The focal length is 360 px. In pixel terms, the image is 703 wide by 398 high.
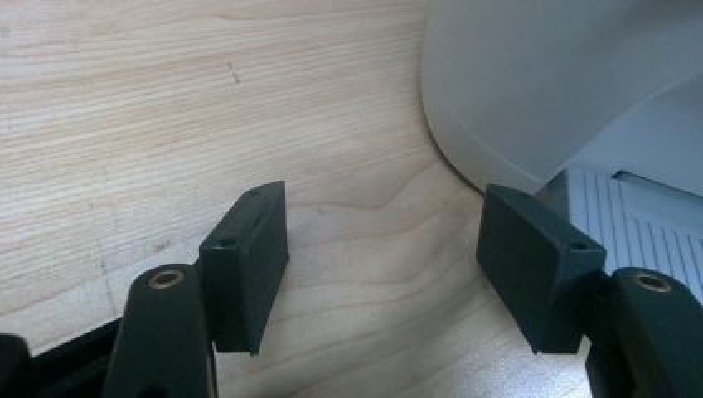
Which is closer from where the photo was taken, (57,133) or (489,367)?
(489,367)

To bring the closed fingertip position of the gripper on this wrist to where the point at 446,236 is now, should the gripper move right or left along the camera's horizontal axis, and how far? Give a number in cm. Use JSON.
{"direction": "right", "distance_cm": 2.1}

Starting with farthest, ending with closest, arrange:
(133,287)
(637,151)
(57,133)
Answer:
1. (57,133)
2. (637,151)
3. (133,287)

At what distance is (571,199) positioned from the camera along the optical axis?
92 millimetres

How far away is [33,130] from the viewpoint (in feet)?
0.386

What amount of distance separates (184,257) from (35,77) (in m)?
0.093

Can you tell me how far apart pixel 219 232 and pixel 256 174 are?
5.2cm

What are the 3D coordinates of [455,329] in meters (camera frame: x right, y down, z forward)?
(0.029, 0.037, 0.102)

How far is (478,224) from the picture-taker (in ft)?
0.391

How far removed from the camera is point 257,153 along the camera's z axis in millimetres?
123

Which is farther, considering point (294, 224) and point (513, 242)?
point (294, 224)

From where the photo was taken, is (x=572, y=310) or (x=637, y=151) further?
(x=637, y=151)

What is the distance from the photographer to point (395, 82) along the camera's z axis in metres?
0.147

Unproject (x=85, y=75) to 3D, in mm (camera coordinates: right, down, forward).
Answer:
(-98, -46, 131)

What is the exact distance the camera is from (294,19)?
0.159m

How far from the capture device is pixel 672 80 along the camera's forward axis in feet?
0.215

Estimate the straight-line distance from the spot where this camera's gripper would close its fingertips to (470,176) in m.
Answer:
0.034

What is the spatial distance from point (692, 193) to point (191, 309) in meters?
0.124

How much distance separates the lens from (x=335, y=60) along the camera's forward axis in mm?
149

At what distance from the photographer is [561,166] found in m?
0.093

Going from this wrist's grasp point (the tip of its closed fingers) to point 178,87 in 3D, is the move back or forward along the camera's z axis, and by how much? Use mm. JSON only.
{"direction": "forward", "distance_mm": 20}

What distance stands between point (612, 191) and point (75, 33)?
0.195 m

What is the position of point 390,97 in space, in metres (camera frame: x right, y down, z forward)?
(0.015, -0.041, 0.143)

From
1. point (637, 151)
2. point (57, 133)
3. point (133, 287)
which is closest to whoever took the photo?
point (133, 287)

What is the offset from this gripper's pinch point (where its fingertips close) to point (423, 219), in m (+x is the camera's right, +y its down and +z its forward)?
(0.014, -0.001, 0.004)

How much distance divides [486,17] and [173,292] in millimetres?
97

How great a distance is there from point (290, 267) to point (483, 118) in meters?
0.071
